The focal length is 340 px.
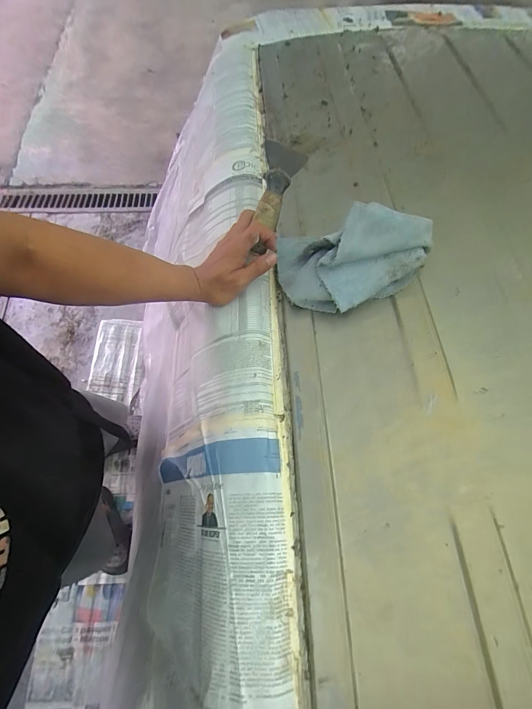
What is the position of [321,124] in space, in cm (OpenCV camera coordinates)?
(11.1, -46.2, 68.5)

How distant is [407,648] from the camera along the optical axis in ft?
1.038

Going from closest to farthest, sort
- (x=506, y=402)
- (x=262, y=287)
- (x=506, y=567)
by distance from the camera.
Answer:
(x=506, y=567), (x=506, y=402), (x=262, y=287)

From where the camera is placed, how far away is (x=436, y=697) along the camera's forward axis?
0.304 meters

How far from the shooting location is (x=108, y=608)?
3.512 ft

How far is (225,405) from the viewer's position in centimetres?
42.6

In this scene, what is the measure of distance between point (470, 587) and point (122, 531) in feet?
3.723

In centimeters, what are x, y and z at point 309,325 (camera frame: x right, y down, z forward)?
(6.0, -3.9, 46.4)

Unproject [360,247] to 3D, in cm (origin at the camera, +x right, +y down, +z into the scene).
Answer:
(12.1, -13.7, 43.7)

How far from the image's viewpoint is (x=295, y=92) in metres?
0.765

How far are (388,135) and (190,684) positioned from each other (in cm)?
88.1

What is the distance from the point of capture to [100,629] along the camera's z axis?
3.457 ft

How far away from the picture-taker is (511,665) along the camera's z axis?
1.003ft

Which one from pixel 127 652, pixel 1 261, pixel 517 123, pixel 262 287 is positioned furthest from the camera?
pixel 127 652

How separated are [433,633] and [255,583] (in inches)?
6.76

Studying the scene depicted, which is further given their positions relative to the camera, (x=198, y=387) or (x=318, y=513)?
(x=198, y=387)

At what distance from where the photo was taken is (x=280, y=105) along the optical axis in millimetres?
758

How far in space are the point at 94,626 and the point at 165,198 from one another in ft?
4.479

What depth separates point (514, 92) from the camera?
2.666ft

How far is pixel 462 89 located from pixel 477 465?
0.721m

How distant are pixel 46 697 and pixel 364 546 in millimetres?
1263

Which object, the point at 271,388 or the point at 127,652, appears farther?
the point at 127,652

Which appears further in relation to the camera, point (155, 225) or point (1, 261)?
point (155, 225)
